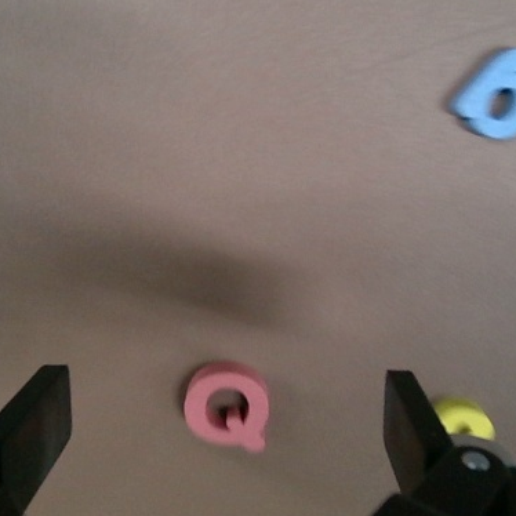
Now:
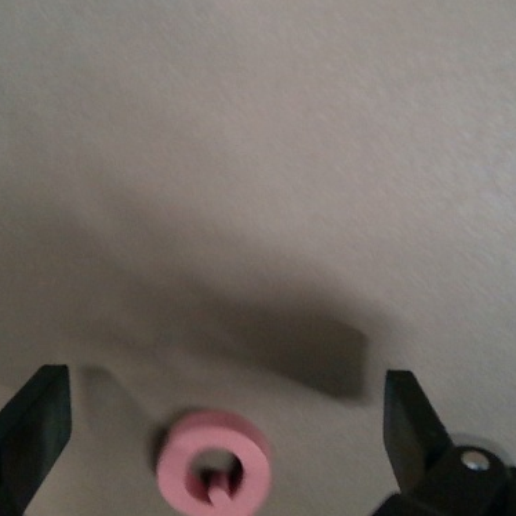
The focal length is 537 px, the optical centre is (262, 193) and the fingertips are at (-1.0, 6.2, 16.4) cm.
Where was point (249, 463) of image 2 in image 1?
[252, 396]
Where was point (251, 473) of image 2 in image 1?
[255, 403]
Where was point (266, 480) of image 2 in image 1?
[267, 407]
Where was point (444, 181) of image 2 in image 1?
[351, 154]
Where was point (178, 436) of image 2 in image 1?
[195, 383]
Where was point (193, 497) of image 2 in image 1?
[214, 426]
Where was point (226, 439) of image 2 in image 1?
[232, 381]
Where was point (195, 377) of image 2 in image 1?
[199, 340]
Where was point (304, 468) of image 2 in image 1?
[295, 391]
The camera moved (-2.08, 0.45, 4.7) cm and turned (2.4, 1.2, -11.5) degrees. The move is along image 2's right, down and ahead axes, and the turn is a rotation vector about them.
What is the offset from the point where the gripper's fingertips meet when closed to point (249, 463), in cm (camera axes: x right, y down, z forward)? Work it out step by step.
Match in image 1: (252, 396)
Lens distortion: small
With the camera's turn undone = (252, 396) rotated by (-2.4, -1.2, 11.5) degrees = (197, 415)
Parallax in x = 197 - 249 = -52 px
Pixels from centre = 197 - 262 = -65 px
Depth = (focal length · move right - pixels from centre · move ahead) / parallax = (537 · (-2.08) - (-65) · 4.7) / (-52) = (-1116.96 - (-305.5)) / (-52) = -811.46 / (-52) = 15.6 cm
Right of the camera = (x - centre x) · depth / focal length = (249 - 262) · 15.6 / 537 = -0.4 cm
Down from the camera = (y - centre y) · depth / focal length = (463 - 193) · 15.6 / 537 = 7.8 cm
From the fingertips = (right, down, depth) - fingertips = (-0.4, 7.8, 15.6) - (-1.0, 6.2, 16.4) = (0.6, 1.6, -0.8) cm
If I closed now, would that point be between the fingertips? maybe
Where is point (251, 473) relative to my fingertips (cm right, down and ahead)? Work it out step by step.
Match in image 1: (255, 403)
Lens distortion: small
With the camera's turn undone = (255, 403) rotated by (-2.4, -1.2, 11.5) degrees = (199, 423)
Parallax in x = 199 - 251 = -52 px
Pixels from centre = 199 - 262 = -63 px
Depth = (focal length · move right - pixels from centre · move ahead) / parallax = (537 · (-2.08) - (-63) · 4.7) / (-52) = (-1116.96 - (-296.1)) / (-52) = -820.86 / (-52) = 15.8 cm
Right of the camera = (x - centre x) · depth / focal length = (251 - 262) · 15.8 / 537 = -0.3 cm
Down from the camera = (y - centre y) · depth / focal length = (473 - 193) · 15.8 / 537 = 8.2 cm
From the fingertips = (right, down, depth) - fingertips = (-0.3, 8.2, 15.8) - (-1.0, 6.2, 16.4) = (0.7, 2.0, -0.6) cm
If I closed now, would that point be between the fingertips? no
